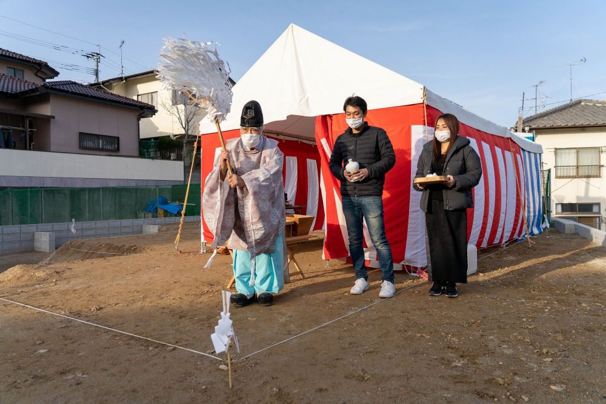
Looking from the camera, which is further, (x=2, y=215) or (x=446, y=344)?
(x=2, y=215)

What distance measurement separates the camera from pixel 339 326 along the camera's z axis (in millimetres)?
2744

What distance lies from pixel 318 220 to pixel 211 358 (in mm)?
6475

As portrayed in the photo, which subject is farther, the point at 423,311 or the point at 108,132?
the point at 108,132

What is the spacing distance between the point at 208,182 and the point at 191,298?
1.03 meters

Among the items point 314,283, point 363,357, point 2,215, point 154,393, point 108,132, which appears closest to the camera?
point 154,393

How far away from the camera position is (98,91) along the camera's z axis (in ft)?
53.6

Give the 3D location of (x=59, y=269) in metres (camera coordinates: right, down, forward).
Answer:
(-2.97, 0.83, 5.13)

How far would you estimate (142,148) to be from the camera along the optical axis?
1869 cm

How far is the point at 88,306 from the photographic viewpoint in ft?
11.2

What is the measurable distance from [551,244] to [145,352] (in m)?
6.96

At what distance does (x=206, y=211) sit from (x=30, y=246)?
8.80 meters

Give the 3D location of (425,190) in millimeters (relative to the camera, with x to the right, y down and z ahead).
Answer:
(1011, -95, 3463)

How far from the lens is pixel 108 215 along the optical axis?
443 inches

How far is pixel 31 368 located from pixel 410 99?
3.73 metres

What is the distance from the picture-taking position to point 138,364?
2.19 metres

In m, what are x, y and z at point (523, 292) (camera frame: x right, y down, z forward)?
(1.91, 0.78, 3.63)

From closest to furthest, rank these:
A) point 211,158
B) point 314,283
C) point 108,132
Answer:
point 314,283 < point 211,158 < point 108,132

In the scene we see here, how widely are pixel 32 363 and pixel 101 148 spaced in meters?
14.8

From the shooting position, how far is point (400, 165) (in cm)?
428

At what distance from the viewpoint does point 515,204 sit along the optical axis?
698 cm

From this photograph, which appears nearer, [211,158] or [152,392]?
[152,392]

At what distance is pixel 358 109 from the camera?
349 centimetres
